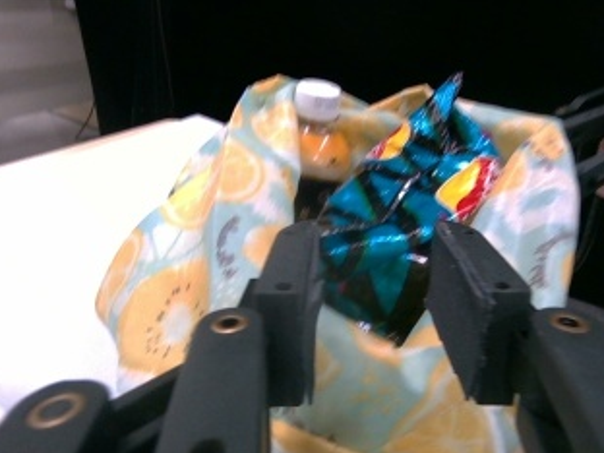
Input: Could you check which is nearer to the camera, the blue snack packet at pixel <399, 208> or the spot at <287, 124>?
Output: The blue snack packet at pixel <399, 208>, it seems.
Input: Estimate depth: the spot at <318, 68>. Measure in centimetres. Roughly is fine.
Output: Approximately 118 centimetres.
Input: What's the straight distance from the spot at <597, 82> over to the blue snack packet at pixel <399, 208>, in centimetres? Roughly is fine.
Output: Around 100 centimetres, point to point.
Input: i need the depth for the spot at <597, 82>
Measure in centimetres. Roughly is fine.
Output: 91 centimetres.
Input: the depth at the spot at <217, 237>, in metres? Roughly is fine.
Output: It's roughly 0.18 metres from the lens.
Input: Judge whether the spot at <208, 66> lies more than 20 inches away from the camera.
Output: yes
